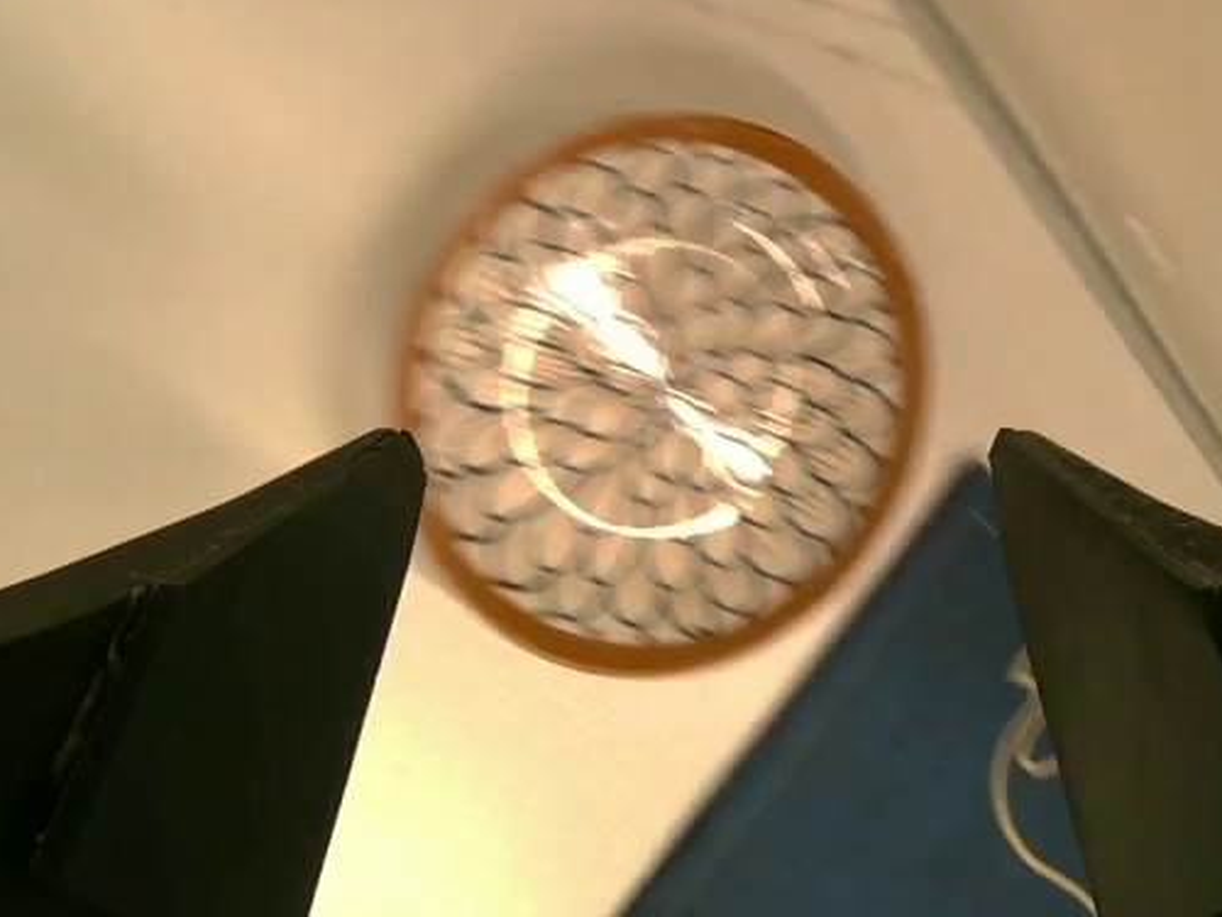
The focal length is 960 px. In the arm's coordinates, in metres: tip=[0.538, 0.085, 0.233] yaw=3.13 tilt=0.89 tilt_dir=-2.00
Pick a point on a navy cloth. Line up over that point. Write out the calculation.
Navy cloth: pixel (856, 813)
Where the gripper would land: (463, 339)
Gap right in the picture: about 0.172 m
Gap up in the picture: about -0.231 m
Picture right, in the arm's axes = (cos(yaw), sin(yaw)) = (cos(3.13), sin(3.13)) = (-1.000, 0.012)
Picture up, in the arm's axes = (-sin(yaw), cos(yaw)) = (-0.012, -1.000)
Move = gap right * picture right + gap up * picture up = 0.172 * (-1.000, 0.012) + (-0.231) * (-0.012, -1.000) = (-0.169, 0.233) m
Target = tip + move = (0.538, 0.085) + (-0.169, 0.233) = (0.369, 0.318) m
Distance to move = sqrt((-0.169)^2 + 0.233^2) = 0.288 m
Lined up before moving (within 0.02 m)? 0.288 >= 0.02, so no
